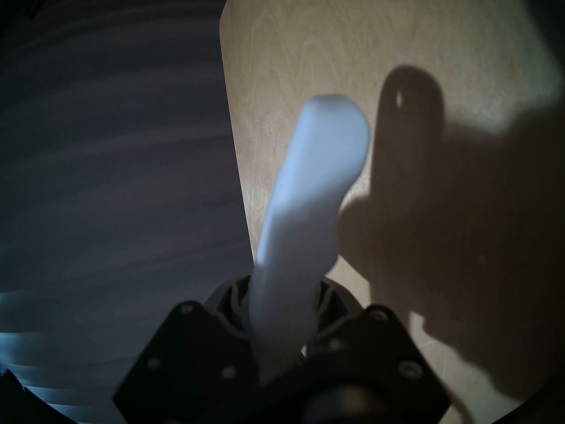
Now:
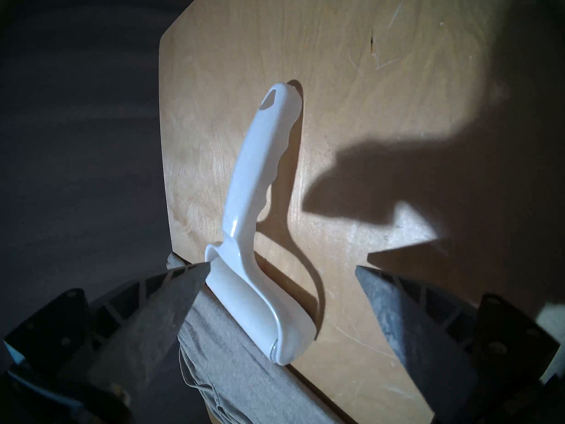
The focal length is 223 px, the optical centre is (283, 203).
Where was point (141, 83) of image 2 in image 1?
[214, 98]
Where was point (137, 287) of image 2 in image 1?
on the gripper
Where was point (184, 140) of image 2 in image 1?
[270, 156]
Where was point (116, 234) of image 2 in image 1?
[202, 256]
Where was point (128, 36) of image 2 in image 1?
[192, 50]
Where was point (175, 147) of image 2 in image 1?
[256, 168]
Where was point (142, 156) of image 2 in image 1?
[224, 175]
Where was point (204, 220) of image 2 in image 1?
hidden
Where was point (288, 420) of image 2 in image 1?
out of view
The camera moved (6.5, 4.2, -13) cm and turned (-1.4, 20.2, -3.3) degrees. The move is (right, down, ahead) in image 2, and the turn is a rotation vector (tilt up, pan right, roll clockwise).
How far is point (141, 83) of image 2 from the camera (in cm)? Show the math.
In image 1: (214, 98)
Lens distortion: too large to triangulate
Estimated depth ≈ 80.5 cm
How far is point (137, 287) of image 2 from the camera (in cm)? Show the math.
In image 1: it moves with the camera, so can't triangulate
Estimated depth ≈ 7.4 cm
